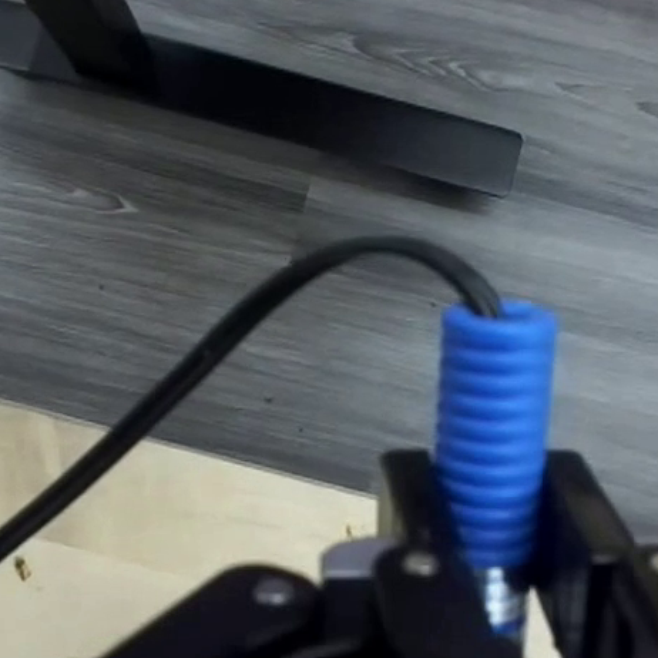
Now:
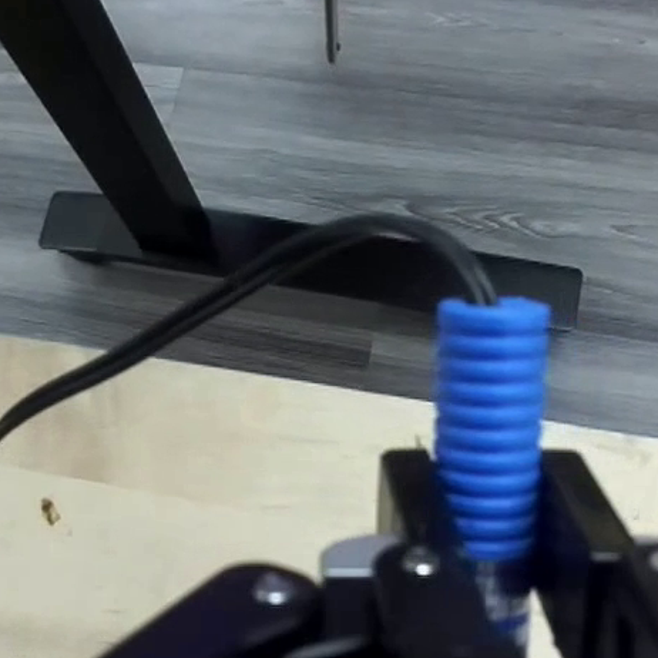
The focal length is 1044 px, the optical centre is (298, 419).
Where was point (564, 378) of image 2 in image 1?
[493, 237]
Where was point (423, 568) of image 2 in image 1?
on the gripper
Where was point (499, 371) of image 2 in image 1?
moved
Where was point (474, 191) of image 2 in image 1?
[425, 32]
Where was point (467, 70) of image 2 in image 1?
out of view
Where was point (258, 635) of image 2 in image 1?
on the gripper
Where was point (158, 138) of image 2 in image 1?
out of view
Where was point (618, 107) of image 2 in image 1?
out of view
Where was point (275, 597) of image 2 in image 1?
on the gripper
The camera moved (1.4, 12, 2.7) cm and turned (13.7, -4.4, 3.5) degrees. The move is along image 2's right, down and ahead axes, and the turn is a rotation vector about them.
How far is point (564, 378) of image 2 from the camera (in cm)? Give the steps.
Same point in image 1: (493, 237)
Lens distortion: small
Without the rotation = (493, 237) rotated by (-13.7, 4.4, -3.5) degrees = (570, 474)
Shift in y = 474 - 378 = 96 px
Pixels from centre = 474 - 419 = 55 px
Depth = (focal length × move down - pixels from centre × move ahead) / shift = (1044 × 12 - 55 × 2.7) / 96 = (12528 - 148.5) / 96 = 12379.5 / 96 = 129.0 cm
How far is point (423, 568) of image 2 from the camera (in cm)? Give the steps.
Same point in image 1: it moves with the camera, so can't triangulate
Estimated depth ≈ 12.8 cm
